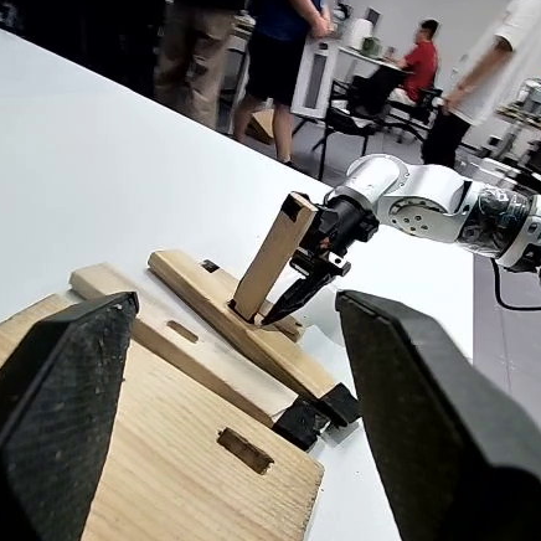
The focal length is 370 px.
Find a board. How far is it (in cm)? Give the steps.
Pixel: (219, 367)
Edge pixels: (75, 270), (317, 436)
Apparent size = √((317 - 75)² + (436 - 270)²) = 293 px
Physical size ≈ 22.7 cm
Depth = focal length · physical size / apparent size = 370 · 22.7 / 293 = 28.7 cm
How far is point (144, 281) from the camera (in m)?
0.361
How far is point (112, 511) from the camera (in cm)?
18.1
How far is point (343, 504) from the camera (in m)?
0.246
